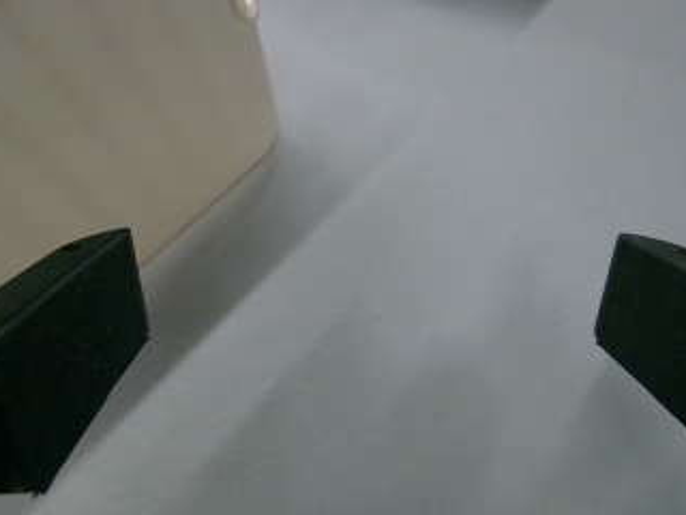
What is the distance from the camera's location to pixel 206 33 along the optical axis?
12.3 centimetres

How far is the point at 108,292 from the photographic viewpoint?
0.078 metres

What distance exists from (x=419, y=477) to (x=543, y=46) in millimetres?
169

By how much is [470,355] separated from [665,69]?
0.134 meters

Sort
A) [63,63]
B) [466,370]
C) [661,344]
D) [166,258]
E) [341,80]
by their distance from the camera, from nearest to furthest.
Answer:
1. [661,344]
2. [63,63]
3. [466,370]
4. [166,258]
5. [341,80]

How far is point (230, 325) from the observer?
145mm

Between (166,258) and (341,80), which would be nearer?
(166,258)

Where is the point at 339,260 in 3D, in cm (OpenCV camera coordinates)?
(-0.1, 0.1, 15.1)

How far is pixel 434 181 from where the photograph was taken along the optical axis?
0.527 feet

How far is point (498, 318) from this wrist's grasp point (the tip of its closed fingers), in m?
0.044

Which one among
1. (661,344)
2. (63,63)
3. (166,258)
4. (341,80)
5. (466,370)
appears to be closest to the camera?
(661,344)

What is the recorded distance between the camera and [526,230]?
0.477 feet

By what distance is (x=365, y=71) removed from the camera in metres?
0.196

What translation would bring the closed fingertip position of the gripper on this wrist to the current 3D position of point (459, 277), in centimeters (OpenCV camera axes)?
(2.6, 0.4, 2.9)

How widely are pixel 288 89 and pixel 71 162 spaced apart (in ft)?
0.351

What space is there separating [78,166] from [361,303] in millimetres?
85

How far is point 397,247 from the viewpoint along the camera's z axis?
0.150 metres

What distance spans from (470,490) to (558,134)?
0.120 meters

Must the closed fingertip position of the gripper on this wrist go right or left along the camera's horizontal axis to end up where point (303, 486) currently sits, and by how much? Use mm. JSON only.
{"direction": "left", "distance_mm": 19}

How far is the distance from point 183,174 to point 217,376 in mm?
63

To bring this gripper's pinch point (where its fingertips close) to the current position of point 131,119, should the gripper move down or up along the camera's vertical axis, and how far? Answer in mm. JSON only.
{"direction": "up", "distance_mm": 38}

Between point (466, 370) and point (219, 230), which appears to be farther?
point (219, 230)

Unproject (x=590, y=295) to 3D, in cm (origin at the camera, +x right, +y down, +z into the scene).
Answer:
(7.0, 1.1, 13.2)

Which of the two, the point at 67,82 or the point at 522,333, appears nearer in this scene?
the point at 67,82

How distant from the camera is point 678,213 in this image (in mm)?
140

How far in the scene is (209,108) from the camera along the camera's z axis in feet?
0.451

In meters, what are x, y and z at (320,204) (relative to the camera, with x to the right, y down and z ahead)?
(-0.008, -0.018, 0.164)
